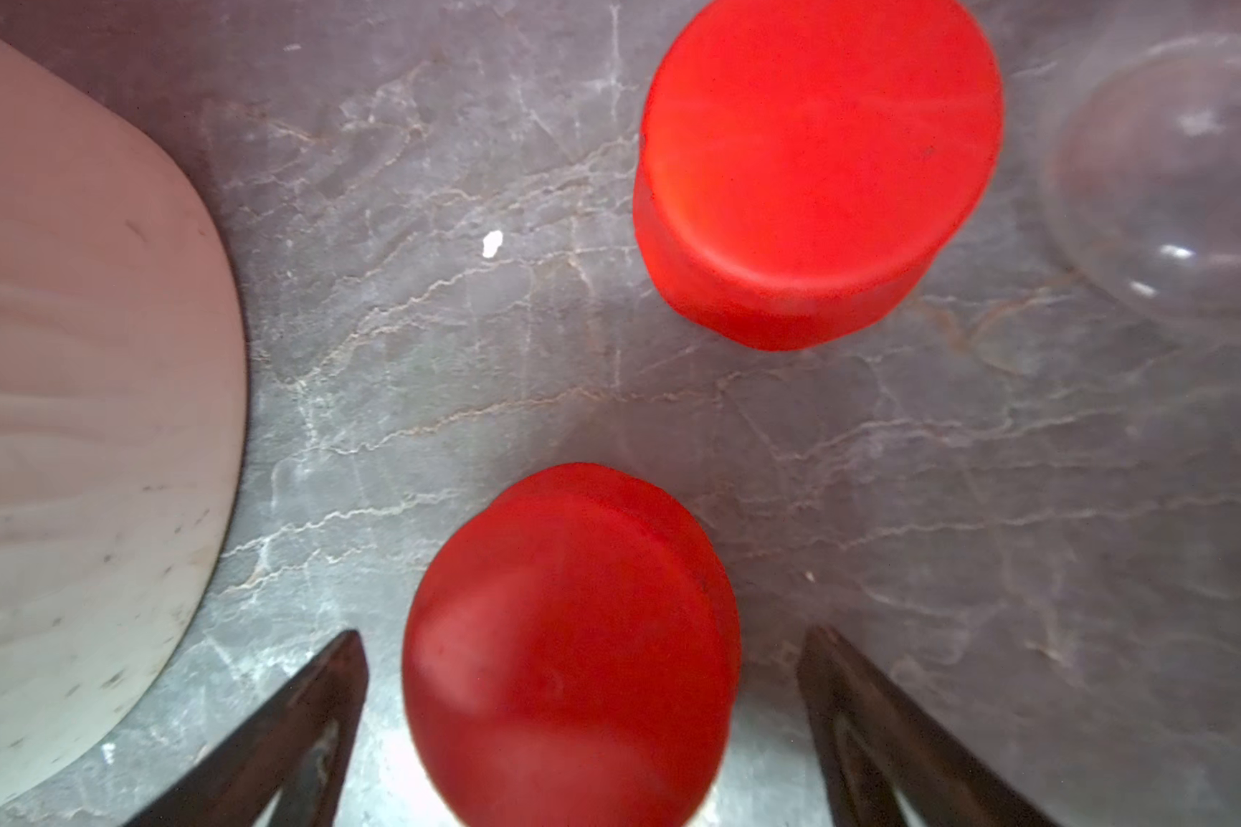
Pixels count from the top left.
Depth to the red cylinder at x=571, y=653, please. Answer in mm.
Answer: 86 mm or so.
